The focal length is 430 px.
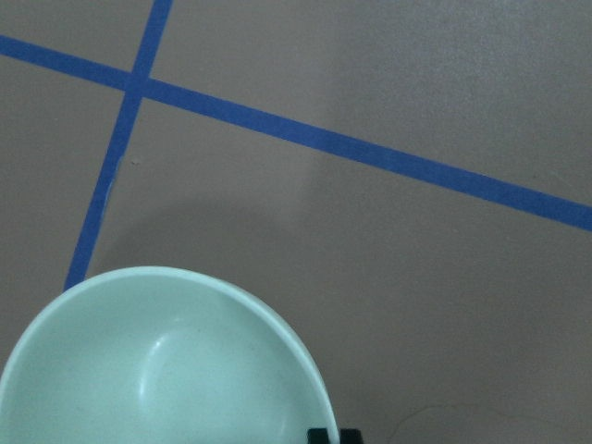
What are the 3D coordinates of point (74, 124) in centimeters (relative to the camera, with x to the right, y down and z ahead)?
(-11.5, -5.0, 22.1)

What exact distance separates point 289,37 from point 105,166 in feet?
0.37

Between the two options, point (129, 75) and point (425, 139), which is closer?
point (425, 139)

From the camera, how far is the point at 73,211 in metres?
0.22

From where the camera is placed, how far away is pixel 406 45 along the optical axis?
0.642 feet

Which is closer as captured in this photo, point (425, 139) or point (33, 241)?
point (425, 139)

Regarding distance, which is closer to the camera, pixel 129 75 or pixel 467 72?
pixel 467 72

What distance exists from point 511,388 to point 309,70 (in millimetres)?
170

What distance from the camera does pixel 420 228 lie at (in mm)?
194

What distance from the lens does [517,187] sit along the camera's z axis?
7.38 inches

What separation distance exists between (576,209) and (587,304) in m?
0.04

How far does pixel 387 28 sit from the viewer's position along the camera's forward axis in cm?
19.7

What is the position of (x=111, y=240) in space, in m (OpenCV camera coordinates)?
(-0.094, 0.010, 0.217)

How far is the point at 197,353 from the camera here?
197 mm

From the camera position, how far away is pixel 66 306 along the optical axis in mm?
171

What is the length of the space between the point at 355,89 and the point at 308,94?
0.073ft

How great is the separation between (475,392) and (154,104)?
204 millimetres

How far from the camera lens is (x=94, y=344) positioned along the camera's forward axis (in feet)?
0.61

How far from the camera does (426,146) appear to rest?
19.4 cm

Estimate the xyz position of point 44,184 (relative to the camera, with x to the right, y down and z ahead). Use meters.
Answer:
(-0.131, -0.019, 0.223)

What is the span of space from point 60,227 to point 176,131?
0.08 meters
